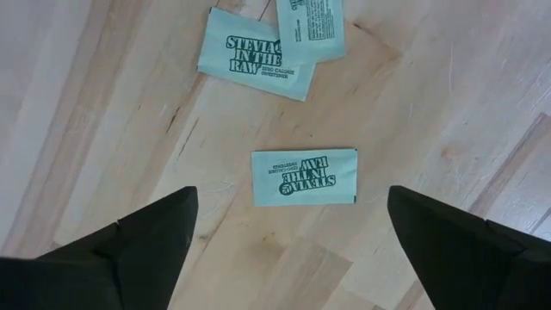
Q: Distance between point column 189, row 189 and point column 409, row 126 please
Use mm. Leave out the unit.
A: 129
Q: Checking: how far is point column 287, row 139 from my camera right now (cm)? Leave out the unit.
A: 16.6
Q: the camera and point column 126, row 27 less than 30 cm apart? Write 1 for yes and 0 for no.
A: 1
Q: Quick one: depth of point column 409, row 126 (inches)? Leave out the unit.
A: 6.4
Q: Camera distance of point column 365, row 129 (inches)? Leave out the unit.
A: 6.5
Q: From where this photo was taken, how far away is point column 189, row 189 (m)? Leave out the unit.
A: 0.101
